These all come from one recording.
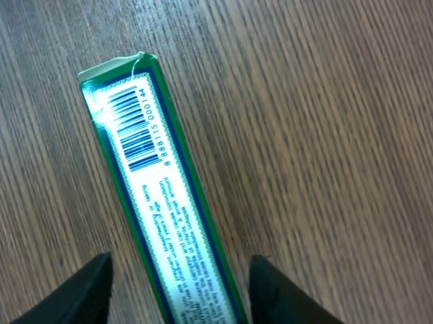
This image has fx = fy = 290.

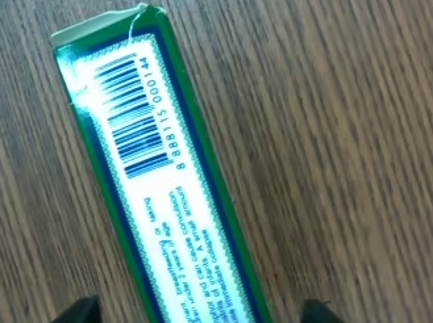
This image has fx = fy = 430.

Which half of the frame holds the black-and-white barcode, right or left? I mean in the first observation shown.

left

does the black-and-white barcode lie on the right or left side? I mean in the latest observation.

left

